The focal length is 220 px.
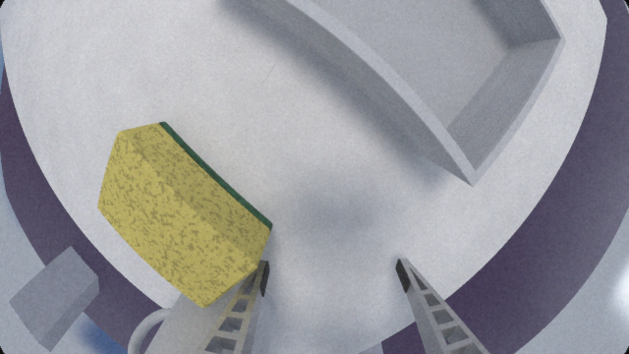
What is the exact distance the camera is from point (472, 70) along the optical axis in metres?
0.092

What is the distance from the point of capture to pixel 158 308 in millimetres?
1202

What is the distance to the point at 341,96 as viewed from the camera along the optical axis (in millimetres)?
104

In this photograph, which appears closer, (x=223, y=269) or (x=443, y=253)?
(x=223, y=269)

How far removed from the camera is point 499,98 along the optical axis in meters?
0.074

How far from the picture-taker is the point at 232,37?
95mm

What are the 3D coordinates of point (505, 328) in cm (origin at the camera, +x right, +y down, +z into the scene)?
(194.5, 154.5, 126.8)

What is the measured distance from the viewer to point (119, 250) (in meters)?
0.150

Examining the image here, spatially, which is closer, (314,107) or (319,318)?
(314,107)

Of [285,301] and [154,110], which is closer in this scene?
[154,110]

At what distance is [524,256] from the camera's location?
941 millimetres

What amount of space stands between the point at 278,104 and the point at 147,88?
0.088 m

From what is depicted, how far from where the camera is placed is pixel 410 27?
87 mm

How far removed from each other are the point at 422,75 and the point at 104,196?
18.3 cm

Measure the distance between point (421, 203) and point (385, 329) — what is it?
5.21 inches

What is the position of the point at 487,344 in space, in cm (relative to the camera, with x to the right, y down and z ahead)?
(184.5, 178.2, 135.2)

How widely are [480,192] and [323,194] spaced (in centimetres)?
10.4

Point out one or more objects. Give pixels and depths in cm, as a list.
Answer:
- sponge (180, 213): 8.4 cm
- mug (197, 324): 9.5 cm
